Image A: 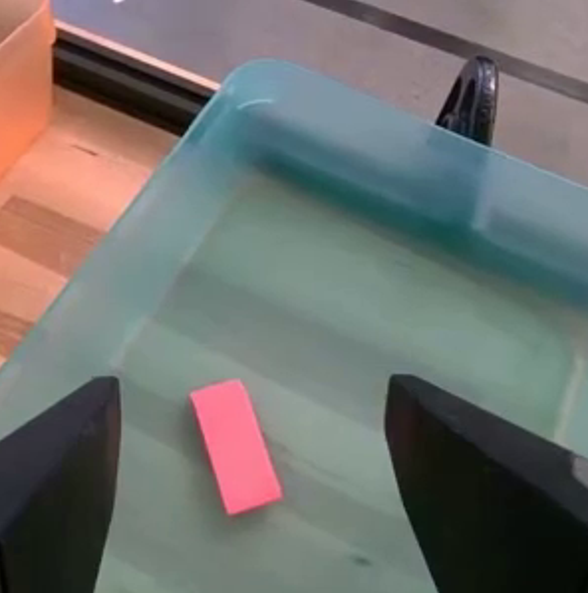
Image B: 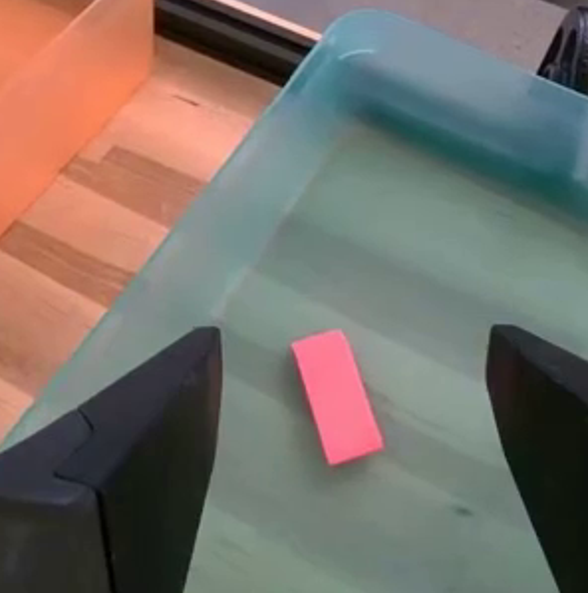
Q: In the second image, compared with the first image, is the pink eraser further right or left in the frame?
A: right
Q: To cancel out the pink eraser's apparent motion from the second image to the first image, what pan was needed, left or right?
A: left
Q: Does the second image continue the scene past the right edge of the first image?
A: no
